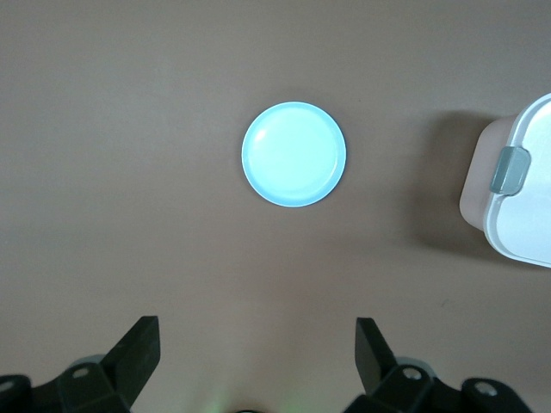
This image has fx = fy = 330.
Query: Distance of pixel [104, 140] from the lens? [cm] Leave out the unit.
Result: 62.5
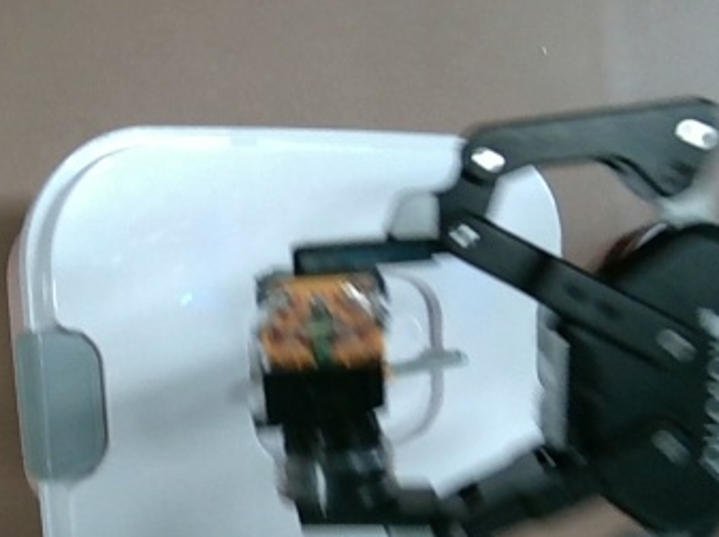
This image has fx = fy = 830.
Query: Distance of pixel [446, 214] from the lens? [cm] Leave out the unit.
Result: 23.9
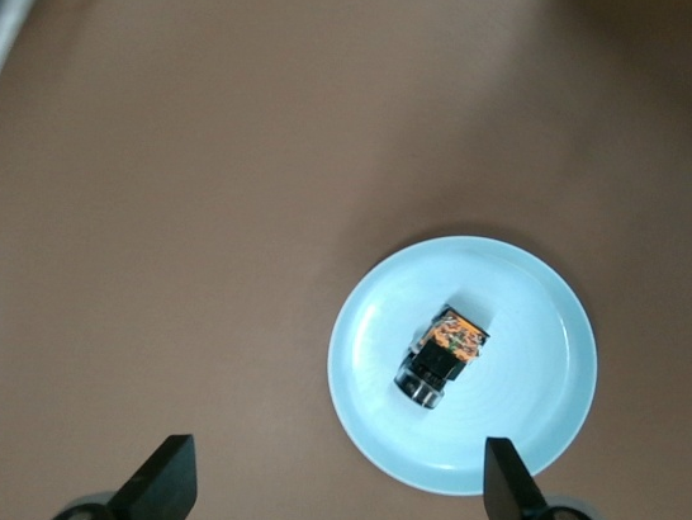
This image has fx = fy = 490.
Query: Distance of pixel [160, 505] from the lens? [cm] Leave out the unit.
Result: 12.6
